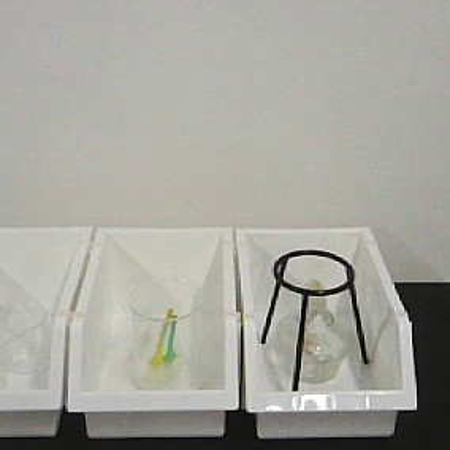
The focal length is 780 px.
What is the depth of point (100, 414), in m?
0.714
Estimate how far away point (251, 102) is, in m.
0.893
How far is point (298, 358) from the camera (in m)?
0.824
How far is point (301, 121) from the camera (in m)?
0.901
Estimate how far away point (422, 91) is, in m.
0.885
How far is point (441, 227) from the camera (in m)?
0.957
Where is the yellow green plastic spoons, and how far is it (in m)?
(167, 352), 0.818 m
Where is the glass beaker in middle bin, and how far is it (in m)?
(163, 344), 0.833 m
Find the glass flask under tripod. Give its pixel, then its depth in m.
(314, 350), 0.820 m
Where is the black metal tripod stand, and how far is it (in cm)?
(281, 265), 88.8 cm
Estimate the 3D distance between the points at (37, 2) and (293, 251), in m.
0.392
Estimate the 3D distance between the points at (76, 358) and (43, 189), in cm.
27.9
